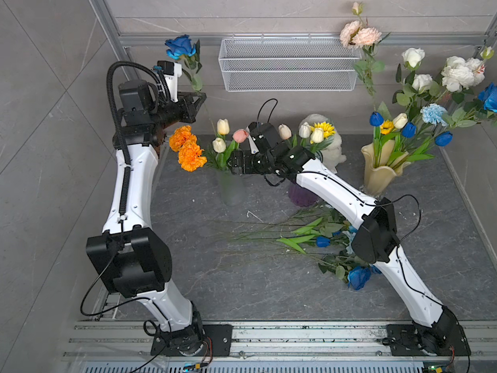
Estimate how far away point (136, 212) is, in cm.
47.4
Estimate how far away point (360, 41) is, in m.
0.782
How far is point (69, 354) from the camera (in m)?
0.747
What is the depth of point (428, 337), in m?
0.653
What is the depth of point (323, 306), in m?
0.810
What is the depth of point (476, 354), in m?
0.731
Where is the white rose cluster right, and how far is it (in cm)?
(459, 73), 73.0 cm
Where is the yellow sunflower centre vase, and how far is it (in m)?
(329, 130), 0.851 m
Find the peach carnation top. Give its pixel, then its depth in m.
(352, 33), 0.822 m
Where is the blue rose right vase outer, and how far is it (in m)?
(496, 97), 0.610 m
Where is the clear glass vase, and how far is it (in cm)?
(233, 188), 104.4 cm
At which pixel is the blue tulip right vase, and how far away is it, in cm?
(444, 139), 75.1 cm
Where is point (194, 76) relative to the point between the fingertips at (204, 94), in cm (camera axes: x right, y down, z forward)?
-1.3, -3.6, -4.3
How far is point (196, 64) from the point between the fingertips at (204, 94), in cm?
8.2
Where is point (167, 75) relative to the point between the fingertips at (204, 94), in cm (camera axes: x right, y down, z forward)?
-5.4, -1.8, -11.5
